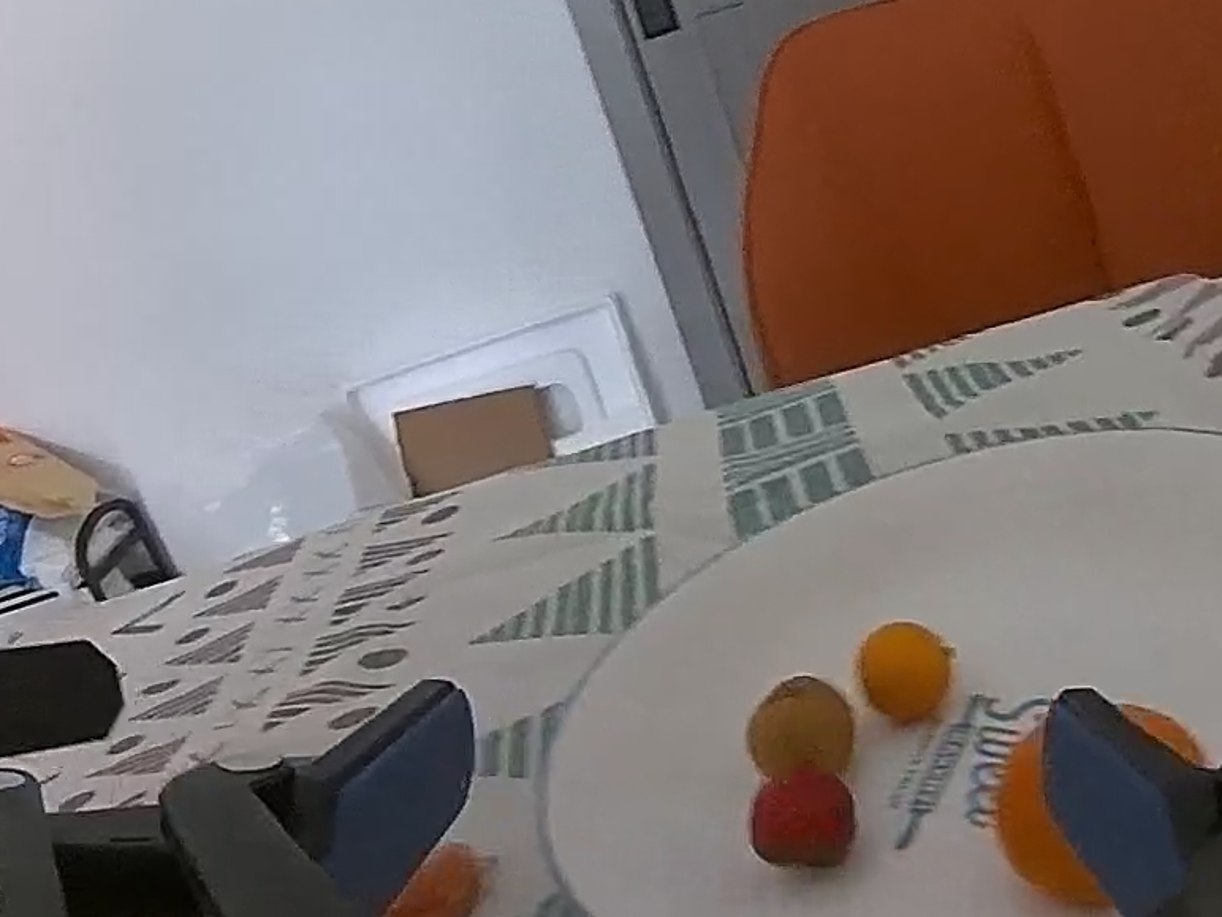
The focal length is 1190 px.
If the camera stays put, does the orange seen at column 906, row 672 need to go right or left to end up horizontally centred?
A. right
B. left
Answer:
B
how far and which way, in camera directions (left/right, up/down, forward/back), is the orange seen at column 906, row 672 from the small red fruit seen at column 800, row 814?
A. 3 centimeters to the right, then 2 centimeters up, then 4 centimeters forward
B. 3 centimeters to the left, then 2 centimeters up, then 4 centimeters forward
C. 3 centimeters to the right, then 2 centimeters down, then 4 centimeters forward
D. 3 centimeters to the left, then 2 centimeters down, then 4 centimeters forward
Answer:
A
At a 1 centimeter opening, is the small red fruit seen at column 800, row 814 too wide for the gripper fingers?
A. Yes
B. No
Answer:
A
